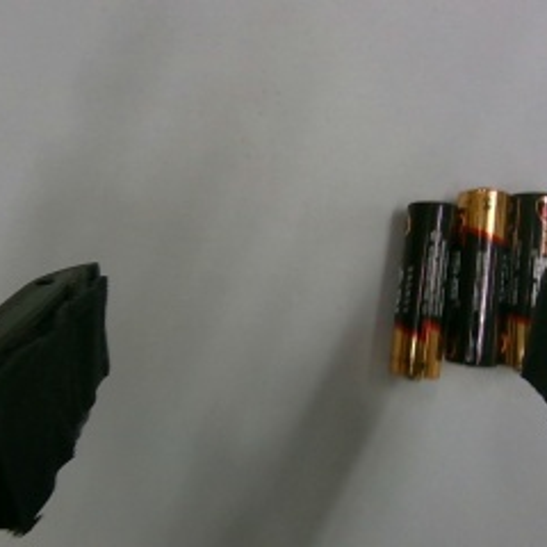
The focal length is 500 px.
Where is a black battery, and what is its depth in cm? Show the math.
Pixel: (482, 233)
Endpoints: (469, 362), (485, 188)
Size in pixels = sqrt((485 - 469)^2 + (362 - 188)^2) = 175 px
Real size: about 4.8 cm
Depth = focal length * real size / size in pixels = 500 * 4.8 / 175 = 13.7 cm
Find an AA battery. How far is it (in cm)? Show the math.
Pixel: (418, 333)
Endpoints: (415, 379), (429, 204)
Size in pixels = sqrt((429 - 415)^2 + (379 - 204)^2) = 176 px
Real size: about 4.9 cm
Depth = focal length * real size / size in pixels = 500 * 4.9 / 176 = 13.9 cm
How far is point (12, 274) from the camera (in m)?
0.15
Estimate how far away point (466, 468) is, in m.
0.14
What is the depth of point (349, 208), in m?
0.15
